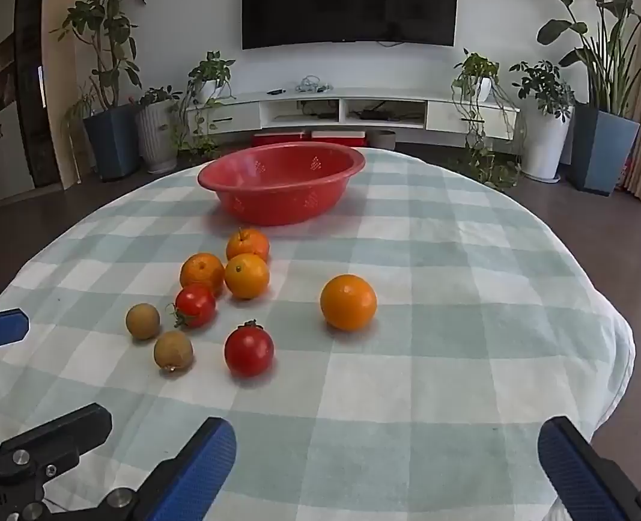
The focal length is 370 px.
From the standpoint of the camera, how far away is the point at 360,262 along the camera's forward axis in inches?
12.81

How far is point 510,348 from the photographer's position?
22.2 cm

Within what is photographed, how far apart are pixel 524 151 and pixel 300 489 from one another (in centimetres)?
227.9

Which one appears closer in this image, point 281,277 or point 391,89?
point 281,277

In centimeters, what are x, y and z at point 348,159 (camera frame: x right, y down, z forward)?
(3.1, -12.5, 44.4)

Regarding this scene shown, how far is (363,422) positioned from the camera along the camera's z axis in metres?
0.187

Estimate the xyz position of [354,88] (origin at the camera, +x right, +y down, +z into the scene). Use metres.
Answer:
(0.172, -1.113, 2.187)

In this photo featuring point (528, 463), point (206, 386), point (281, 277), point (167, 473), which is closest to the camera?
point (167, 473)

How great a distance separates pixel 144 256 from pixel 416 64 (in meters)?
2.220

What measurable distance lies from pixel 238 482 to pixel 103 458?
0.089m

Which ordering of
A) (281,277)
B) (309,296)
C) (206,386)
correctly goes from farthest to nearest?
(281,277) > (309,296) > (206,386)

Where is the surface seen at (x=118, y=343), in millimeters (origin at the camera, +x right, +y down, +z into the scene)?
(-165, 58, 259)

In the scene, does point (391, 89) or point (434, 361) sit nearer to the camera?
point (434, 361)

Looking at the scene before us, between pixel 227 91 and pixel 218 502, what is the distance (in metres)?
2.520

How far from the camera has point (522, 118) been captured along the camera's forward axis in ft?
5.999

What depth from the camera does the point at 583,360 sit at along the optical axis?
0.202 meters

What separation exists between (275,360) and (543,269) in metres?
0.257

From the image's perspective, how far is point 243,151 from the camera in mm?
487

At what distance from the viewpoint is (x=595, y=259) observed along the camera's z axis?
1.212 metres

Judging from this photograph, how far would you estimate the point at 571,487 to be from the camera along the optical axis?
0.209 ft

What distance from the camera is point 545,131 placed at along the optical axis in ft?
5.706

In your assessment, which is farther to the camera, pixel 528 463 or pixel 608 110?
pixel 608 110

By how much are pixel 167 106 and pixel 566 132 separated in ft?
8.153
